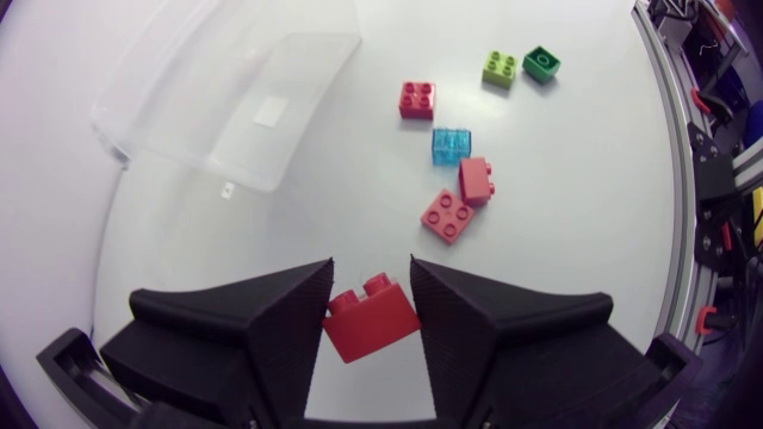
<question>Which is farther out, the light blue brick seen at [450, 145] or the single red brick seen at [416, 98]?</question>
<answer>Probably the single red brick.</answer>
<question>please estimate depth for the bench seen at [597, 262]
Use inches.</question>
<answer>The camera is 6.7 inches from the bench seen at [597, 262].</answer>
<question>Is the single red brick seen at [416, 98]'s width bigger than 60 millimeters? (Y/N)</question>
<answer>N</answer>
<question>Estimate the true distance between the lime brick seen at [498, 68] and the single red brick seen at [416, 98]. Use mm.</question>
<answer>I'd say 92 millimeters.</answer>
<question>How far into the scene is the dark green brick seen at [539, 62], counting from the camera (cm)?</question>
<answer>I'd estimate 21.6 centimeters.</answer>
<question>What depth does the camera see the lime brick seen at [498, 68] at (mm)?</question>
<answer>Maybe 225 millimeters.</answer>
